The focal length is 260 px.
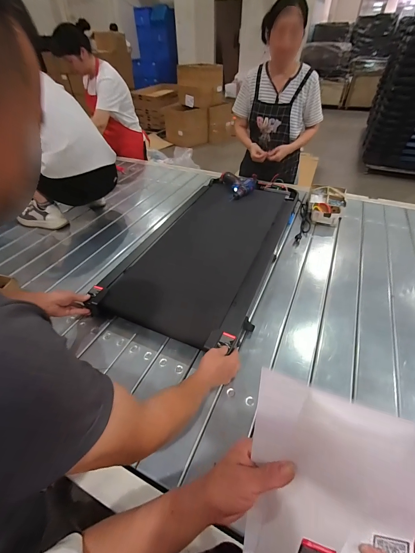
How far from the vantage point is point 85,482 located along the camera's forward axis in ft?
1.670

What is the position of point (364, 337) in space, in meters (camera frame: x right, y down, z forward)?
(0.475, 0.183, 0.778)

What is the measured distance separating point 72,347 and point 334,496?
74.5cm

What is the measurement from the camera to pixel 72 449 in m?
0.247

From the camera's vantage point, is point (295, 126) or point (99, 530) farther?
point (295, 126)

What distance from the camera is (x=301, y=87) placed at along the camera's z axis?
133.2cm

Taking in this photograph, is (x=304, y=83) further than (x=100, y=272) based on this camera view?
Yes

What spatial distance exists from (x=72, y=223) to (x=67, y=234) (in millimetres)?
68

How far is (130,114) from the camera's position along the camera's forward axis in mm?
1952

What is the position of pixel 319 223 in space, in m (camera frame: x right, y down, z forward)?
(0.552, -0.262, 1.268)

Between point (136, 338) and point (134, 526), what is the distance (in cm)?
52.8

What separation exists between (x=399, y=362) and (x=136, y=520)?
0.755 meters

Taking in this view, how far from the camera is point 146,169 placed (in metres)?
1.843

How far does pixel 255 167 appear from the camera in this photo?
1.571m

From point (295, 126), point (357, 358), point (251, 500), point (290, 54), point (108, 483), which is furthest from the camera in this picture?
point (295, 126)

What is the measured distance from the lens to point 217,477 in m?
0.275

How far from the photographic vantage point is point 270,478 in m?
0.261

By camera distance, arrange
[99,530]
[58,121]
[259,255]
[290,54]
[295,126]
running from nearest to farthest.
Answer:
[99,530] < [259,255] < [58,121] < [290,54] < [295,126]

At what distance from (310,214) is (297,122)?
563 millimetres

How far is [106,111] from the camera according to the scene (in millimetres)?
1863

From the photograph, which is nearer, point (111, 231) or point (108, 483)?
point (108, 483)

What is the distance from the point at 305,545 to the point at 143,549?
0.171 metres

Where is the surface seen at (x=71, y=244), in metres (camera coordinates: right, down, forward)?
(-0.694, -0.163, 1.319)
